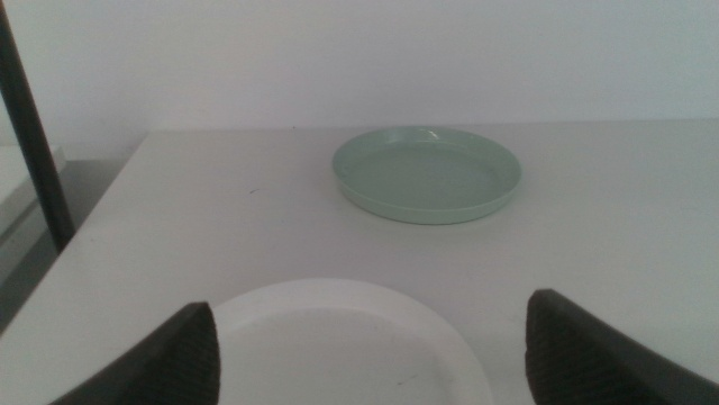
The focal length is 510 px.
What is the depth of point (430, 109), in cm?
64.0
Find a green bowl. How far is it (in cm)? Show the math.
Pixel: (425, 174)
Opposite edges: (337, 175), (520, 175)
Apparent size = 520 − 337 = 183 px
True size ≈ 18.3 cm
Depth = focal length × true size ÷ apparent size = 510 × 18.3 ÷ 183 = 51.0 cm
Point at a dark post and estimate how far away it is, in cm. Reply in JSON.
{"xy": [14, 80], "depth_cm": 37.6}
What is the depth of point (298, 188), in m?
0.507
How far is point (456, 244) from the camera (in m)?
0.425
